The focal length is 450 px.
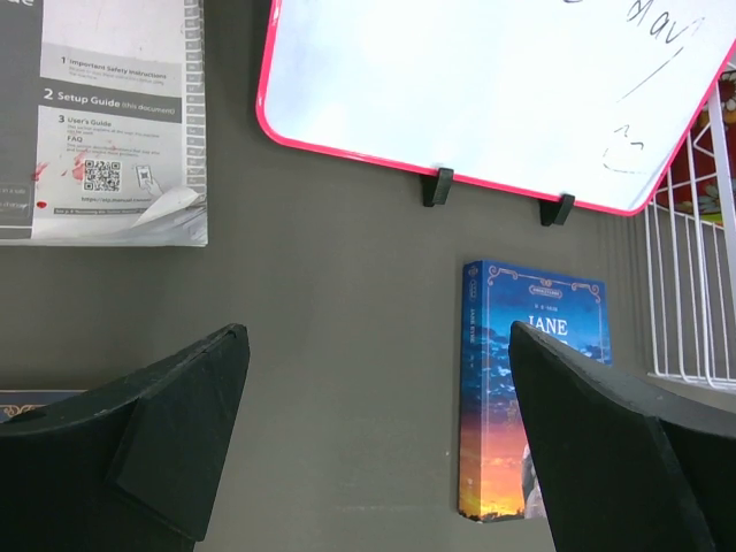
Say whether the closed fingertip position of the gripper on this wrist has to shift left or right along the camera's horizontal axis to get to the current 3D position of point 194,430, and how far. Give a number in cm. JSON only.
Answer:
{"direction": "left", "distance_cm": 4.4}

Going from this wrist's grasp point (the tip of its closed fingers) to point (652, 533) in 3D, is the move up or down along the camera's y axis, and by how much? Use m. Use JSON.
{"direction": "down", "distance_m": 0.023}

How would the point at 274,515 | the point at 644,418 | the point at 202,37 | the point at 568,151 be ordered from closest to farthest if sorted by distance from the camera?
the point at 644,418 → the point at 274,515 → the point at 202,37 → the point at 568,151

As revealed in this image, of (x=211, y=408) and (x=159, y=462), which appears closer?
(x=159, y=462)

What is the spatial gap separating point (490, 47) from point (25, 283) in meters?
0.36

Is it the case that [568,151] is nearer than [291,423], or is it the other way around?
[291,423]

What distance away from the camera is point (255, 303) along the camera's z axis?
12.78 inches

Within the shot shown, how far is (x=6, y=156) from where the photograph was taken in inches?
10.48

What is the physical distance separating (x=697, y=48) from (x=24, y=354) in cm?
58.0

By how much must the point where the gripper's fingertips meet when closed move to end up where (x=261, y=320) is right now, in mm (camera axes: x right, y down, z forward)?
(-82, 12, 175)

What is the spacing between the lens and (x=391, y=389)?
1.173ft

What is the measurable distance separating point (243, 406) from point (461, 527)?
20.5cm

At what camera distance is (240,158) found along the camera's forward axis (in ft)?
1.11

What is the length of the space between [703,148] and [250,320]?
0.50 m

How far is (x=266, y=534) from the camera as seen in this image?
0.984ft

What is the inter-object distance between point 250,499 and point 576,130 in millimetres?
404

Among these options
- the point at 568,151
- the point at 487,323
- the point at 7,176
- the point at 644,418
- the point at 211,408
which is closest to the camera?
the point at 644,418

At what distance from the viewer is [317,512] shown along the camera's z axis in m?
0.32

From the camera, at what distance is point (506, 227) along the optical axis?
439 mm

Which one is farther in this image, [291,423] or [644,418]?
[291,423]

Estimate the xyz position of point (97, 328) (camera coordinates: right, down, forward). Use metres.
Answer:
(-0.174, 0.032, 0.280)

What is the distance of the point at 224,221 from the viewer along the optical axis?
32.5cm

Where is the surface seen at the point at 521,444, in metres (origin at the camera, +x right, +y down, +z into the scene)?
(0.122, 0.139, 0.371)

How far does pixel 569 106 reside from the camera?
0.39m

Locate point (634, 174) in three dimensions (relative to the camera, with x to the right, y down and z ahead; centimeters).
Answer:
(26.4, -10.4, 45.2)

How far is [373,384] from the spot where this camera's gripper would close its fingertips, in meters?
0.21

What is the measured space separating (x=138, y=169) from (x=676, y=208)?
59.5cm
